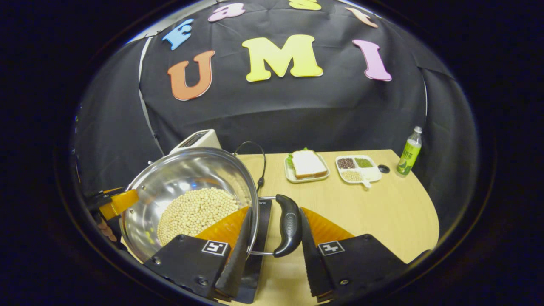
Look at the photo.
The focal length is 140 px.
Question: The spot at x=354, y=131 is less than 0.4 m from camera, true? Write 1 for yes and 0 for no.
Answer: 0

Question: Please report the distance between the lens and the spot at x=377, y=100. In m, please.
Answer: 0.50 m

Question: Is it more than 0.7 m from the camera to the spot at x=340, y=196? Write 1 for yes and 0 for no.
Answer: 0

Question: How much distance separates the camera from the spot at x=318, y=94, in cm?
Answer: 55 cm

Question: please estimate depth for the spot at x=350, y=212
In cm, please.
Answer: 30 cm

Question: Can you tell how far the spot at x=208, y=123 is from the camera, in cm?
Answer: 64 cm

